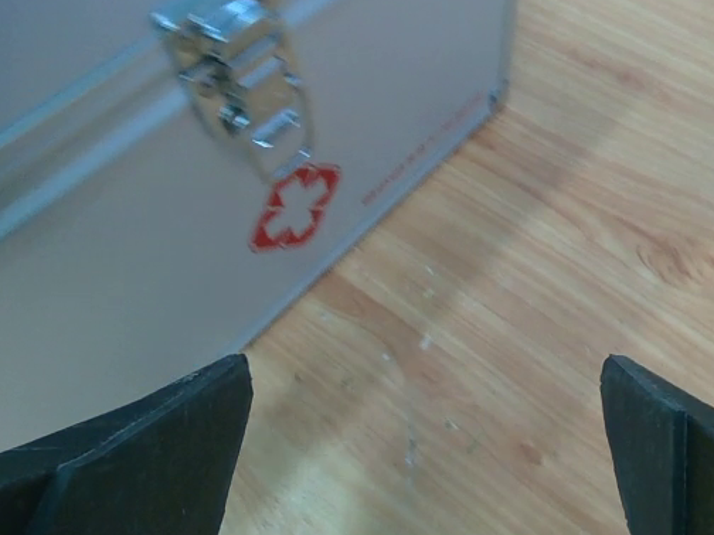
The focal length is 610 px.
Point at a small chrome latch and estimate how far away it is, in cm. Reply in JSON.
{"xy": [225, 37], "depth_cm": 13.3}
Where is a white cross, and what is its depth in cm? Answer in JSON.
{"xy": [296, 196], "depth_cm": 19.7}
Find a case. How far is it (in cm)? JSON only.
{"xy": [150, 125], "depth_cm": 13.6}
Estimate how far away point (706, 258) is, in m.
0.250
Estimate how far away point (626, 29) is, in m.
0.316
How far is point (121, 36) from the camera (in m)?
0.120
